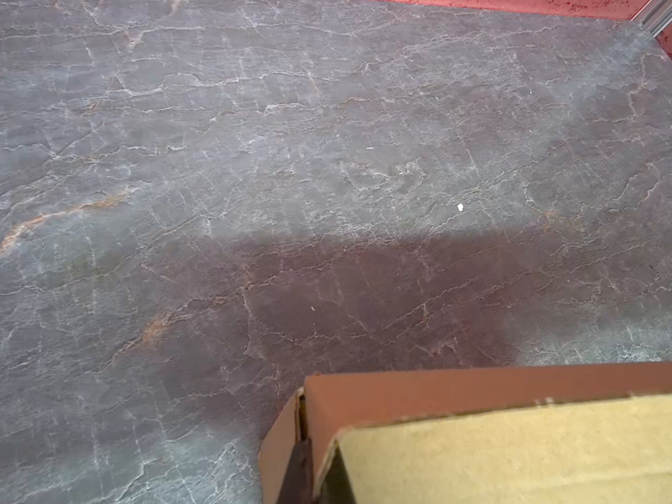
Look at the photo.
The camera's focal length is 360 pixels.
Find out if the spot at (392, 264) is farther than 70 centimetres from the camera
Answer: no
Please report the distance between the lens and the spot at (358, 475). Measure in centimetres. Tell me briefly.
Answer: Looks like 9 centimetres.
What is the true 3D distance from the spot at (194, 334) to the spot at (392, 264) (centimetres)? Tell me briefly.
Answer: About 16 centimetres.
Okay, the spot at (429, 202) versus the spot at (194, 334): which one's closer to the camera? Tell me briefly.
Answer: The spot at (194, 334), by the look of it.
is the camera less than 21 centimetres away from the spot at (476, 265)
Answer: no
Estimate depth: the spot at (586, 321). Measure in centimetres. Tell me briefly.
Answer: Approximately 32 centimetres.
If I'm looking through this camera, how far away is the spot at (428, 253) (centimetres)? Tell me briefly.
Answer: Close to 31 centimetres.
